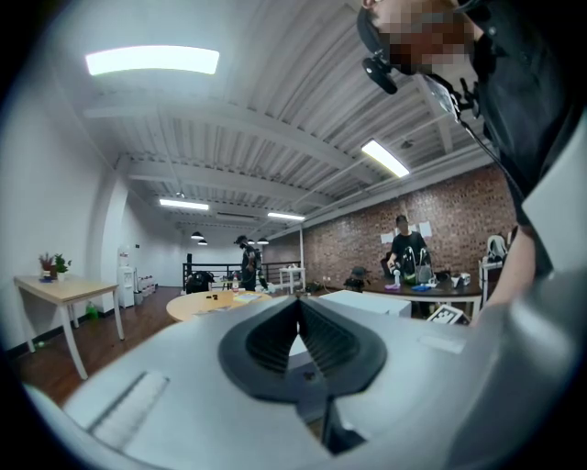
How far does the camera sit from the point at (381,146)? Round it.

I'd say 133 centimetres.

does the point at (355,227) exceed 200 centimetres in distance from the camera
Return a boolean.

true

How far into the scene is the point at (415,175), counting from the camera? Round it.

It's roughly 207 centimetres from the lens.

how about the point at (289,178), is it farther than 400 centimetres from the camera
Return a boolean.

false

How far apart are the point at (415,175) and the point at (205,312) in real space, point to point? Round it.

358 centimetres

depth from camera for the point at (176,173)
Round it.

208 centimetres or so.

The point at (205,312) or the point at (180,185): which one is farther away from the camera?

The point at (180,185) is deeper.

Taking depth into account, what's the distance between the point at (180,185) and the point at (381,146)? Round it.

Estimated: 348 centimetres.

